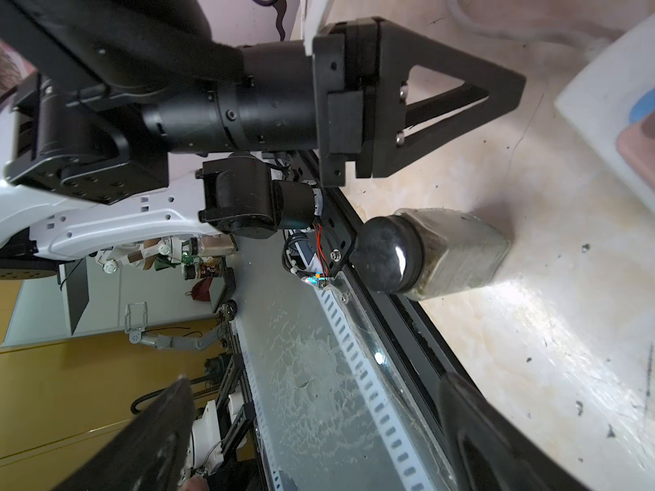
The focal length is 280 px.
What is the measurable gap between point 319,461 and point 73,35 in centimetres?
48.4

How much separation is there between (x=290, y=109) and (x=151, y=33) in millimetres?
64

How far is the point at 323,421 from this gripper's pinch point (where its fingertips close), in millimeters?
352

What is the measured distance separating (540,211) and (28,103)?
13.40 inches

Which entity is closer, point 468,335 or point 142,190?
point 142,190

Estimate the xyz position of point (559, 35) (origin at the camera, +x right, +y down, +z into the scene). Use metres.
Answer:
(0.143, -0.122, 0.171)

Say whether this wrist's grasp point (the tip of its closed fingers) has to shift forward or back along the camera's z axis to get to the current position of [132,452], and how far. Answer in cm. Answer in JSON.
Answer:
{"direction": "back", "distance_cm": 3.1}

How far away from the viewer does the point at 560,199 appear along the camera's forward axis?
6.96 inches

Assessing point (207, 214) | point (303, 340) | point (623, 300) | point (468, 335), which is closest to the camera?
point (623, 300)

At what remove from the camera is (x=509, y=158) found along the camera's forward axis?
19.8 cm

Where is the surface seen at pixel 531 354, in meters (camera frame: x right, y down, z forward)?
(0.136, 0.068, 0.194)

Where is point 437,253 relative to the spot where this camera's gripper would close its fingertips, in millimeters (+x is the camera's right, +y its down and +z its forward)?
(65, -43, 57)

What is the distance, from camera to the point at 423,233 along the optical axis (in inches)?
6.02

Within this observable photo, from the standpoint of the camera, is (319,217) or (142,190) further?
(319,217)

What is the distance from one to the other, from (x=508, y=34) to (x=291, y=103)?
170 mm

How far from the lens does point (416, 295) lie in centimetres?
16.3

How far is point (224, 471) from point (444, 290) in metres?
0.871

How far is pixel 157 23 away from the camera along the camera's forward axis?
10.0 centimetres

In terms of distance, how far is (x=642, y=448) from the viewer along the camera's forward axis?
6.15 inches

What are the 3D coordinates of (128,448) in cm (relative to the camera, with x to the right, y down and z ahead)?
(-4.7, 4.5, 6.5)

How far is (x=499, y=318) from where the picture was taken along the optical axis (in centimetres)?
20.9

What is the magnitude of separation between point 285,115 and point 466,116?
3.73 inches

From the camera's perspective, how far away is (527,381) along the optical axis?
196mm

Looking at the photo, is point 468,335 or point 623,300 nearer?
point 623,300

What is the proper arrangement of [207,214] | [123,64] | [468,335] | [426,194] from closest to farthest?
[123,64]
[468,335]
[426,194]
[207,214]

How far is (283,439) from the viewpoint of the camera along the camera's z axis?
504 mm

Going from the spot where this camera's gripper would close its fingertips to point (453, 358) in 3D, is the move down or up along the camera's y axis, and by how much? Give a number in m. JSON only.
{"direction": "down", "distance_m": 0.042}
